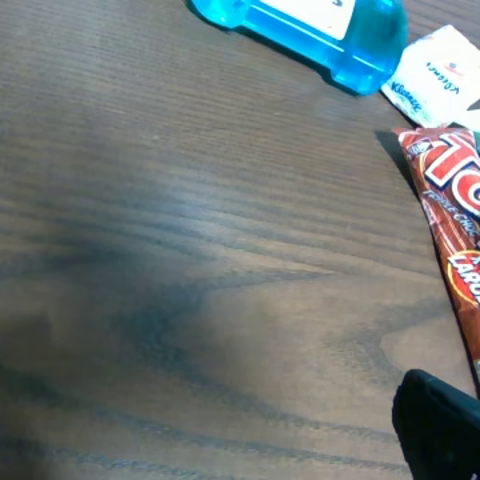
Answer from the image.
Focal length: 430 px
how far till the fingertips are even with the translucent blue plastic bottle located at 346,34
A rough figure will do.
8 inches
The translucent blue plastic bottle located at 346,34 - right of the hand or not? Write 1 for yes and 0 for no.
1
